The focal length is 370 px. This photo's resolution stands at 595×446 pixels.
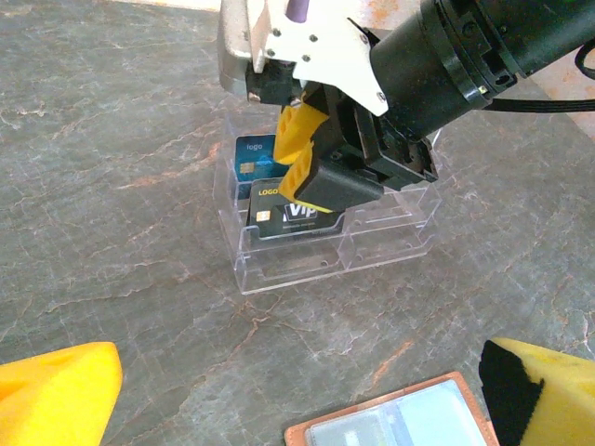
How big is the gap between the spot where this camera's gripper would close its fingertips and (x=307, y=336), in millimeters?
205

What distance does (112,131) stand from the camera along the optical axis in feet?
1.160

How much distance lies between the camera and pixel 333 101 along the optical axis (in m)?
0.194

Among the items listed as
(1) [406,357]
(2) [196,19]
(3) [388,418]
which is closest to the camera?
(3) [388,418]

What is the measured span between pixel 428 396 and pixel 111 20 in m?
0.538

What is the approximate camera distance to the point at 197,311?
279 mm

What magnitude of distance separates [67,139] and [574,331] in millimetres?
529

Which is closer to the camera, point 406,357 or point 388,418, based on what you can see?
point 388,418

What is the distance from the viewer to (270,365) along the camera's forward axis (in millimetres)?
270

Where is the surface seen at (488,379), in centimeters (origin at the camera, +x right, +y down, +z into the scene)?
(4.8, 3.9, 9.0)

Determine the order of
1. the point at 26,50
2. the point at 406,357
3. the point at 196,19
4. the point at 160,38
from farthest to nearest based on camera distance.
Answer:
the point at 196,19, the point at 160,38, the point at 26,50, the point at 406,357

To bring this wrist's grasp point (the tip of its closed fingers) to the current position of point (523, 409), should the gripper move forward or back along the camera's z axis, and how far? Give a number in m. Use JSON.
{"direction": "back", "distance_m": 0.018}

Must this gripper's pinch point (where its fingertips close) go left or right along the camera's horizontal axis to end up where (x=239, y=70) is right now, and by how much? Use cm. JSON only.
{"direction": "left", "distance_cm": 2.3}

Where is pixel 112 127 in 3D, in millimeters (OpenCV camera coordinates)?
(-177, -94, 357)

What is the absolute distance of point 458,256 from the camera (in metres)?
0.384

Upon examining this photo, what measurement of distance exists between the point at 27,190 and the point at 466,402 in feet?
1.299

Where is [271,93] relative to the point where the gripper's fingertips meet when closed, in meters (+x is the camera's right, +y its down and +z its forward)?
(-0.011, -0.093, 0.068)

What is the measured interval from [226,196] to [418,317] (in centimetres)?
20.1

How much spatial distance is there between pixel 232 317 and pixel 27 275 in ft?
0.493

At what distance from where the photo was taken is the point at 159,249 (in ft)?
0.979

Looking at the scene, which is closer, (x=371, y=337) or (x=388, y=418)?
(x=388, y=418)

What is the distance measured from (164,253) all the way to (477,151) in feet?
1.425

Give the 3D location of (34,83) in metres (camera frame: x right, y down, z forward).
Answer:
(-0.258, -0.141, 0.361)

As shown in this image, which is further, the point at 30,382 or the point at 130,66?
the point at 130,66

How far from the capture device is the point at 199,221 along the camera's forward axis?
32.4 cm

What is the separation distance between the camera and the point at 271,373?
0.267 meters

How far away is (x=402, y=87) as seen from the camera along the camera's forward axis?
17.9cm
